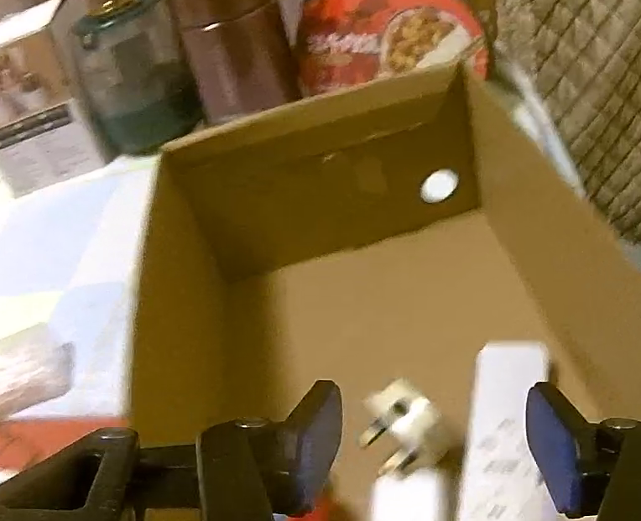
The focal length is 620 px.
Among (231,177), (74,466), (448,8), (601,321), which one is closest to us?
(74,466)

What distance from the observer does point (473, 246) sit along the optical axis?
1.473ft

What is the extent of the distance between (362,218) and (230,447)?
14.97 inches

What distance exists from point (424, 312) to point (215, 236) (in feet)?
0.532

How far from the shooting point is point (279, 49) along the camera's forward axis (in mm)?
602

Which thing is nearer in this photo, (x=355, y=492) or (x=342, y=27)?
(x=355, y=492)

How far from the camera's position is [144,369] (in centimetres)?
27.6

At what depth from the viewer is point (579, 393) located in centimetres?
33.3

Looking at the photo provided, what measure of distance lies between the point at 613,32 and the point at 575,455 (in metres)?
0.618

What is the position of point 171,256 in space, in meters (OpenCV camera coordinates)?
(-0.089, -0.002, 0.369)

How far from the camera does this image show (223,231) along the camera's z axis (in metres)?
0.458

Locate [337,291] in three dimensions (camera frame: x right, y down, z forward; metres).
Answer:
(0.012, 0.022, 0.452)

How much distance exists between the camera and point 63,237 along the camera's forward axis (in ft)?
1.992

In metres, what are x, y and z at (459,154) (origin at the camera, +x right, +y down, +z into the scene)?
(0.099, -0.077, 0.441)

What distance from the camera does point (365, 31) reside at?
58.0 centimetres

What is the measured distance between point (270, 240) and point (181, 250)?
8.8 centimetres

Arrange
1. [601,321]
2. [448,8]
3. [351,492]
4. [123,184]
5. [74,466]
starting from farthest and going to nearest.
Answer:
[123,184] > [448,8] > [351,492] > [601,321] > [74,466]

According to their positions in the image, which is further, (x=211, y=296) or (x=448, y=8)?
(x=448, y=8)

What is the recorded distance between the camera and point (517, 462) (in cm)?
29.9

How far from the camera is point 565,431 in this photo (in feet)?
0.320

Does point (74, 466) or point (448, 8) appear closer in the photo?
point (74, 466)

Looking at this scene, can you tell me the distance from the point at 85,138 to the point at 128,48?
0.119 m

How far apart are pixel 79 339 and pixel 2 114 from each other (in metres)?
0.308
